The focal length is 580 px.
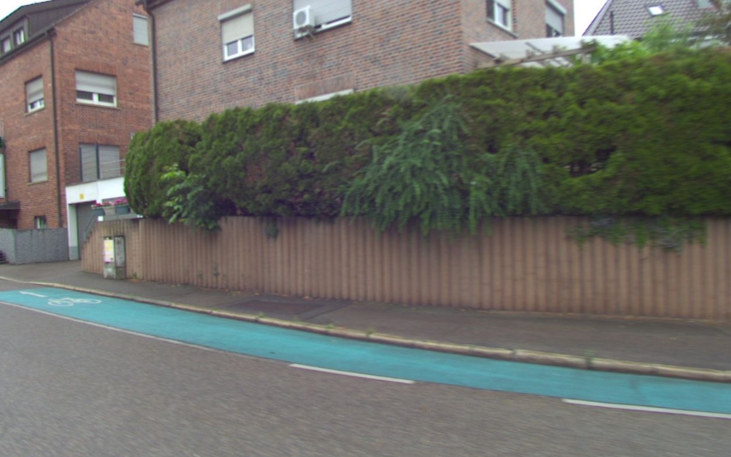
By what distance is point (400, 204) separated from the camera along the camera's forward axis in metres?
10.0

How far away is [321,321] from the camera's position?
9.69 meters

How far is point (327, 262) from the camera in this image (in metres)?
11.4

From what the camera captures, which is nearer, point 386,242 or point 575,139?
point 575,139

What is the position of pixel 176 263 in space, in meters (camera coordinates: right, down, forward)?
(-4.61, 0.84, 13.71)

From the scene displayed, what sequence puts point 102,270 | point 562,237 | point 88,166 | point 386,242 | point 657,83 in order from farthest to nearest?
1. point 88,166
2. point 102,270
3. point 386,242
4. point 562,237
5. point 657,83

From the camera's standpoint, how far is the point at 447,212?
9983mm

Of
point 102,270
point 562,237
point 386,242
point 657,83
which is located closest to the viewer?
point 657,83

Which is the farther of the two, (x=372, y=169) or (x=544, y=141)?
(x=372, y=169)

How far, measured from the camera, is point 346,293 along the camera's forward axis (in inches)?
438

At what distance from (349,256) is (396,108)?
285 centimetres

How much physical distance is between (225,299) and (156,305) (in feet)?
4.76

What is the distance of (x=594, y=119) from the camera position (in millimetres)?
9417

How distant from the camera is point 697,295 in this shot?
9.73 metres

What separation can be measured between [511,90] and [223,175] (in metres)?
5.80

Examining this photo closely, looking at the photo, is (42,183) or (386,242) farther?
(42,183)

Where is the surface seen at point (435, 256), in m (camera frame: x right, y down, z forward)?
(1.22, 0.49, 10.48)

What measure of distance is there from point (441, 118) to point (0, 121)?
23421mm

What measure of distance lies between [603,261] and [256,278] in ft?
21.6

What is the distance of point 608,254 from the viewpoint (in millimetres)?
9836

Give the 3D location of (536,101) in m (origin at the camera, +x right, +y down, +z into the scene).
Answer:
(2.68, -1.96, 9.54)

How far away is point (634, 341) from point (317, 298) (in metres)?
5.52

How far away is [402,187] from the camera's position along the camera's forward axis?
9930mm
